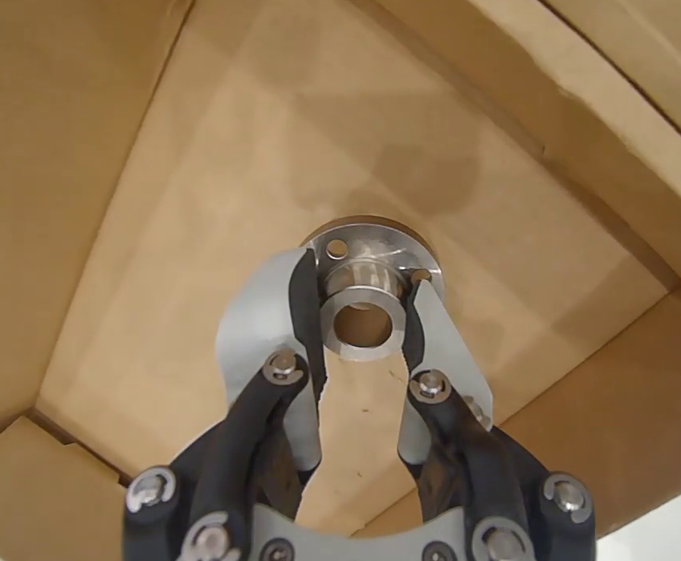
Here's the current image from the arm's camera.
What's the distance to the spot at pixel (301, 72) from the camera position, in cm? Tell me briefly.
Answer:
Approximately 13.7 centimeters.
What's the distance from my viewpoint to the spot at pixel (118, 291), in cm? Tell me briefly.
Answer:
I'd estimate 19.3 centimeters.
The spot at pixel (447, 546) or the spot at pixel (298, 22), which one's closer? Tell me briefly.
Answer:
Going with the spot at pixel (447, 546).
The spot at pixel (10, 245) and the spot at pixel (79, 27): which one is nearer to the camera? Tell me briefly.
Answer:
The spot at pixel (79, 27), it seems.
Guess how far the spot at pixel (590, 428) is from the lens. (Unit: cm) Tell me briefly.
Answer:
The depth is 12.9 centimeters.
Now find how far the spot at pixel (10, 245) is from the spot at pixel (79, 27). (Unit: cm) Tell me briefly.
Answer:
roughly 9.1 centimeters
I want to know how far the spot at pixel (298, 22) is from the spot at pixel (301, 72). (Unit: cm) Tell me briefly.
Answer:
Roughly 1.5 centimeters.
